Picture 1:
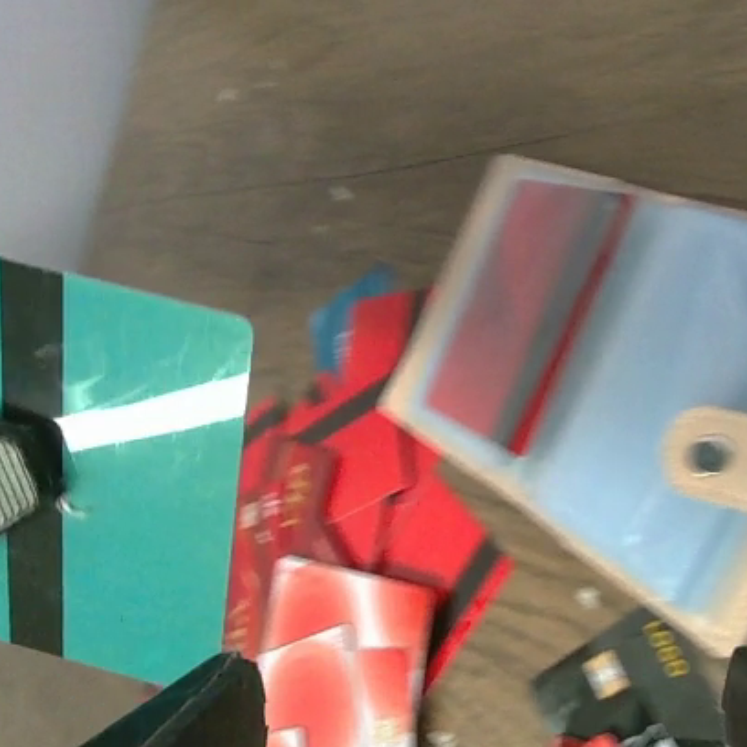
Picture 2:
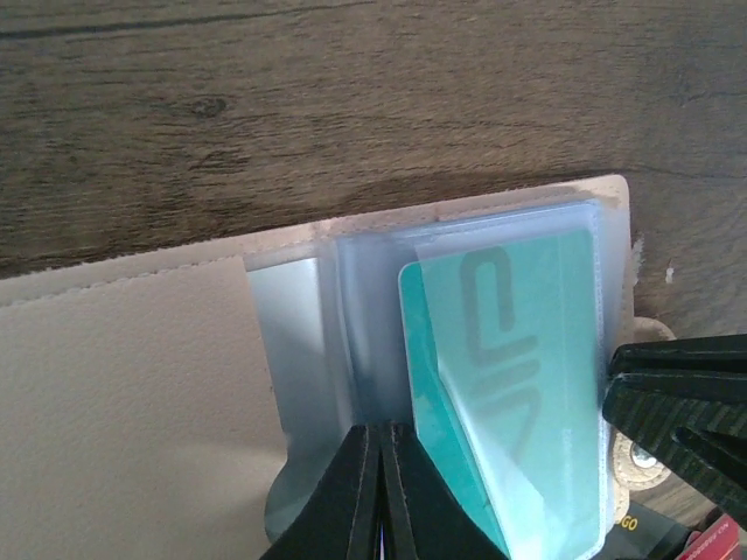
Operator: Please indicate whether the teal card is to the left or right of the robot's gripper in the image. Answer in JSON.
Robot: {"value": "right"}
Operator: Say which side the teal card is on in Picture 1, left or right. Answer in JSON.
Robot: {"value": "left"}
